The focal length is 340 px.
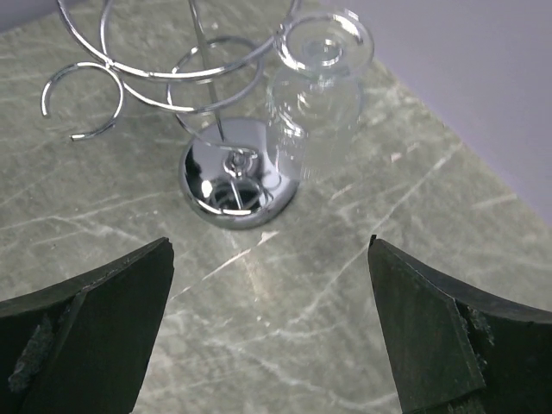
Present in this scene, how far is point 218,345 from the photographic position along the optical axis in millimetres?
346

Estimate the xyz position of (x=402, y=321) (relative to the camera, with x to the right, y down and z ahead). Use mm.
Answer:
(38, 37, 108)

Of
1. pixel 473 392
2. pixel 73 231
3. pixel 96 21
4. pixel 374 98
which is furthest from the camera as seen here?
pixel 96 21

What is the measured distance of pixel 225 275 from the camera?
0.375 metres

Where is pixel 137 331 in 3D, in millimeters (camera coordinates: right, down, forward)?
(-49, 43, 113)

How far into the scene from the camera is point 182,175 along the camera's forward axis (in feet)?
1.337

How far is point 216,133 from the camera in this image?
0.426 metres

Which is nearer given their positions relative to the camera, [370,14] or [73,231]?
[73,231]

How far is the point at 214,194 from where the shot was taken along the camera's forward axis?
1.299ft

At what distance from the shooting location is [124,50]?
0.507 m

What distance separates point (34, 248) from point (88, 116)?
0.188 m

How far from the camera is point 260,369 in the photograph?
338mm

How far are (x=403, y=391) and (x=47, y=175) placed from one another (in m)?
0.469

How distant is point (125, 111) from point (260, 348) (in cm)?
35.4

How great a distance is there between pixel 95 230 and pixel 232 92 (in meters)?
0.253

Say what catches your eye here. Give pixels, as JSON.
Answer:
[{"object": "wine glass", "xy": [315, 95]}]

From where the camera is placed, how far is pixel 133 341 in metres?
0.111

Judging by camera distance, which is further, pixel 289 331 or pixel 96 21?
pixel 96 21
